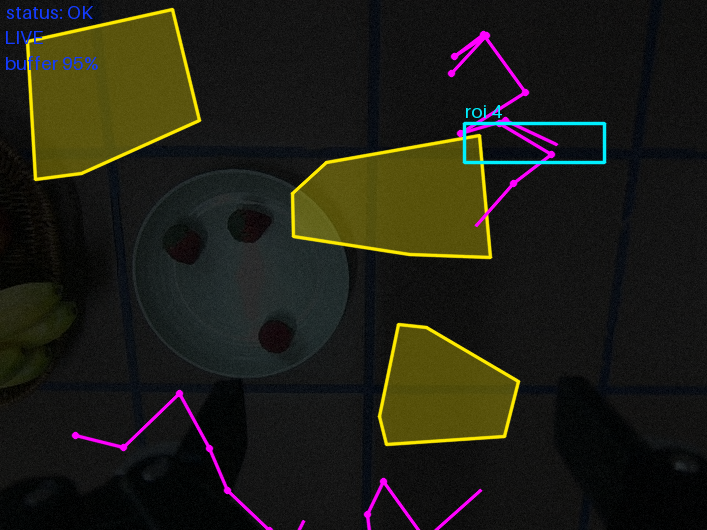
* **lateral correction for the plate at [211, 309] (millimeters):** left 164
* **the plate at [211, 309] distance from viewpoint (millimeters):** 497
